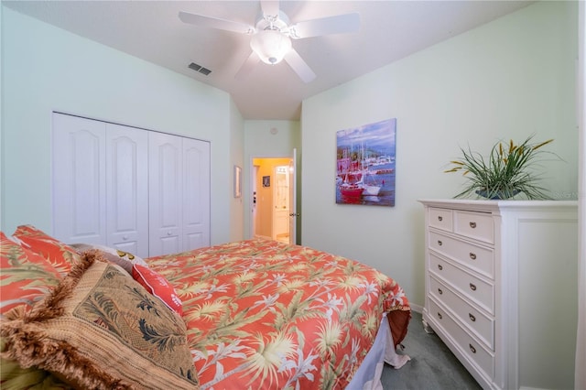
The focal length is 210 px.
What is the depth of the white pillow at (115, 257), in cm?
103.4
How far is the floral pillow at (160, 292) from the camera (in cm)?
92.6
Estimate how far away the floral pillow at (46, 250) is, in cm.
77.2
